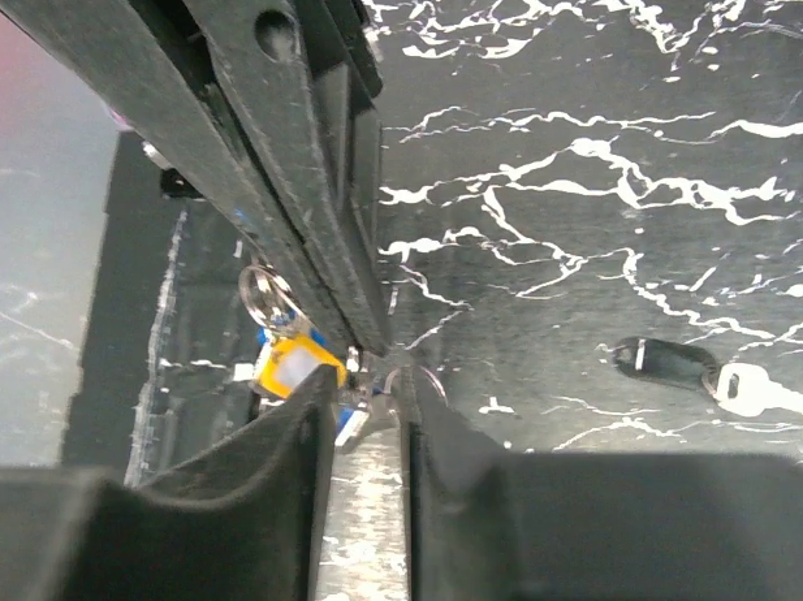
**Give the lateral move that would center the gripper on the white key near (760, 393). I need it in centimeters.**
18.7 cm right.

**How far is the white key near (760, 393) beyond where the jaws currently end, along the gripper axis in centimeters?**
5.9 cm.

